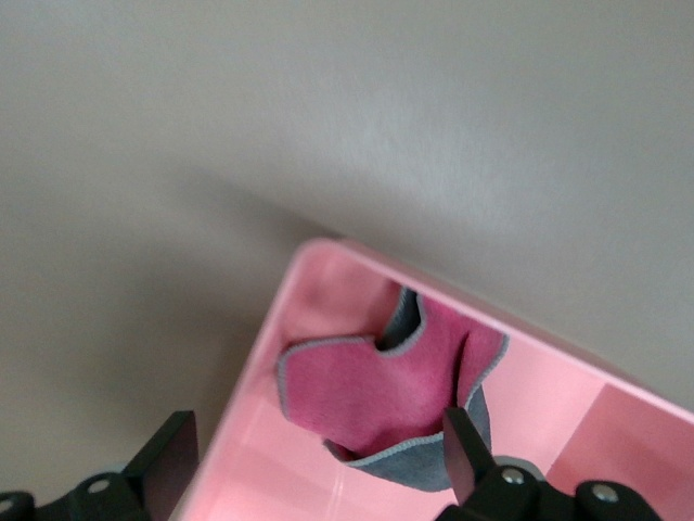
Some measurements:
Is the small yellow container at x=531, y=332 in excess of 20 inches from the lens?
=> No small yellow container in view, so I can't say.
